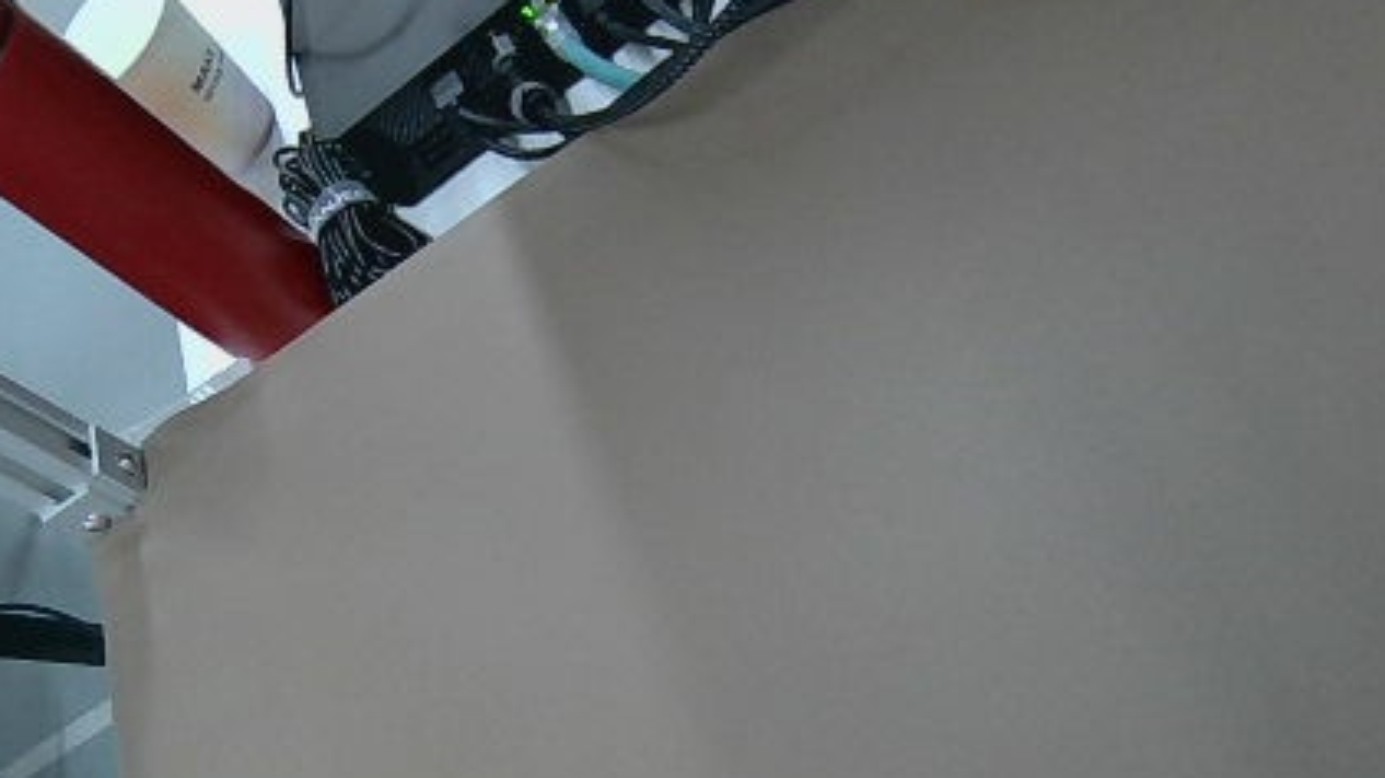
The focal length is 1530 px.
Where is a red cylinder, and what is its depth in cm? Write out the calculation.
Position in the image: (90, 165)
Opposite edges: (36, 221), (135, 98)
Size in the image = √((135 - 36)² + (221 - 98)²) = 158 px
Actual size ≈ 6.2 cm
Distance = focal length · actual size / size in the image = 1530 · 6.2 / 158 = 60.0 cm
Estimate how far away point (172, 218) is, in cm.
62.7
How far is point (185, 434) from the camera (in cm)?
61.9
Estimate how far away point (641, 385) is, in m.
0.496
